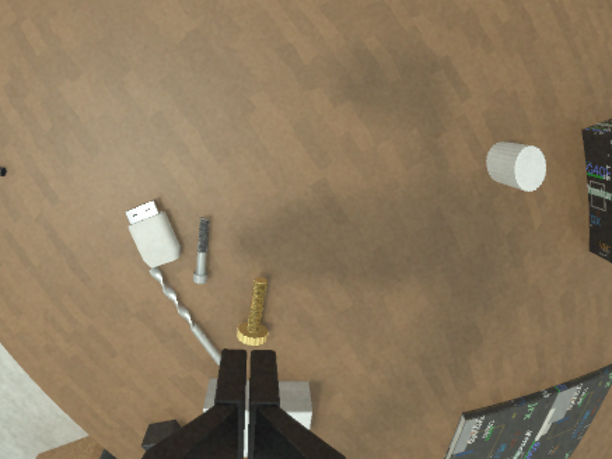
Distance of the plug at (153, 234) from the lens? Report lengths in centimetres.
Somewhere near 19.0 cm.

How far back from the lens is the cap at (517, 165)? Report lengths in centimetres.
The depth is 17.8 cm.

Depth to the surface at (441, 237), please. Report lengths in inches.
I'd say 8.6 in.

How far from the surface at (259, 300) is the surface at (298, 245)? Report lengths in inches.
That's roughly 1.6 in.

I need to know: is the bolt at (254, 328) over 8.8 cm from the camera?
Yes

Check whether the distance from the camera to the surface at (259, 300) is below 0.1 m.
No

